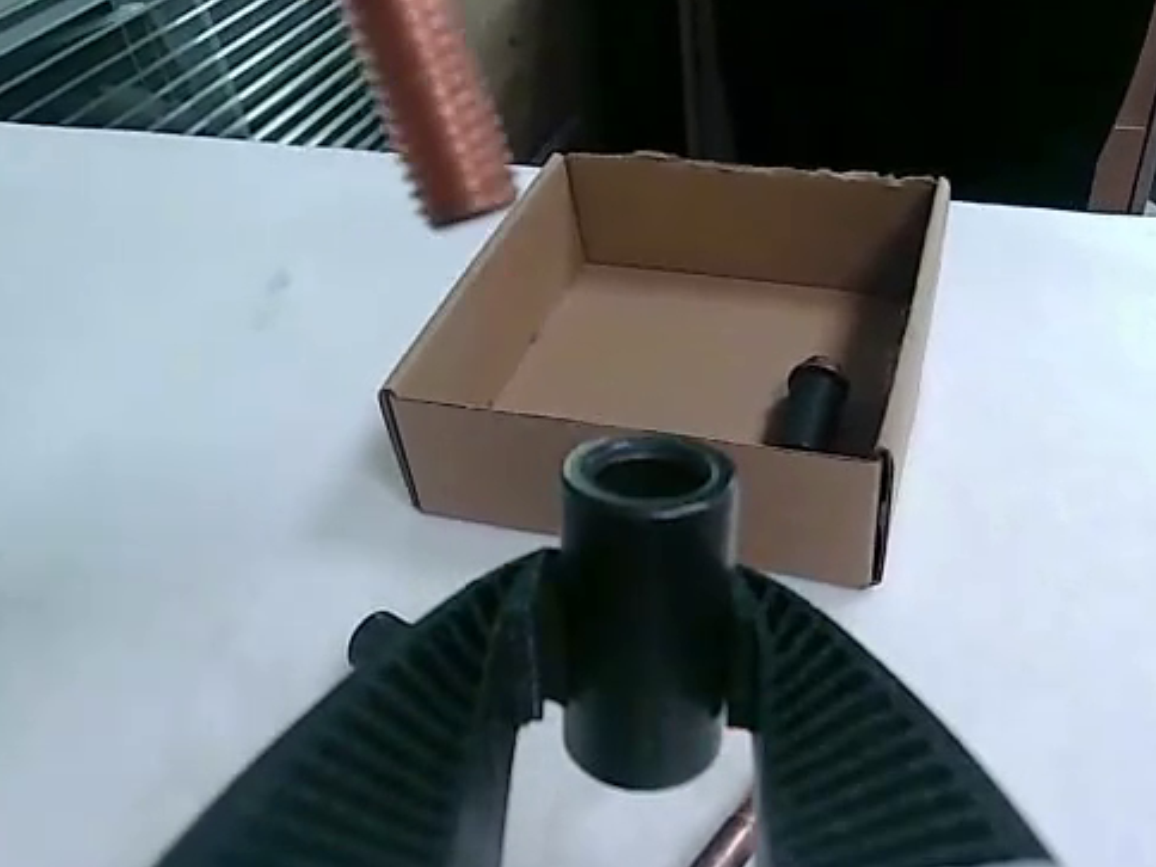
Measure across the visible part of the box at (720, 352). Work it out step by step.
Actual span ≈ 15.5 cm
Edge pixels: (439, 304), (917, 387)
Span in pixels = √((917 − 439)² + (387 − 304)²) = 485 px
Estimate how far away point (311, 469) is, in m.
0.373
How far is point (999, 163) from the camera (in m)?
0.922
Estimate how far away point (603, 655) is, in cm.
12.7
